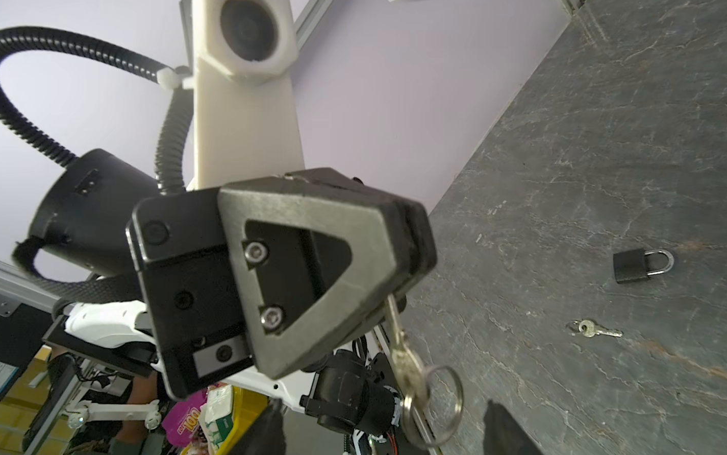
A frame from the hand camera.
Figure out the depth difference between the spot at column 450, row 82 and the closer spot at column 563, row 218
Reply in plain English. The distance from the camera to the spot at column 450, row 82 minus the distance to the spot at column 563, row 218 comes out to 23.5 cm.
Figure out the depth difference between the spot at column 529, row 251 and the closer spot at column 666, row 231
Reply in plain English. The distance from the camera to the spot at column 529, row 251 minus the distance to the spot at column 666, row 231 comes out to 12.6 cm.
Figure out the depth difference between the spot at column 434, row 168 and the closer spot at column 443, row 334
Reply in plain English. The distance from the camera to the spot at column 434, row 168 minus the distance to the spot at column 443, row 334 comes out to 20.5 cm.
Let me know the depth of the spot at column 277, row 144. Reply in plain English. From the lens, the spot at column 277, row 144 is about 15.0 cm away.
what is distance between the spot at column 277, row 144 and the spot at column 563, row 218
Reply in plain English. The direct distance between the spot at column 277, row 144 and the spot at column 563, row 218 works out to 42.4 cm.
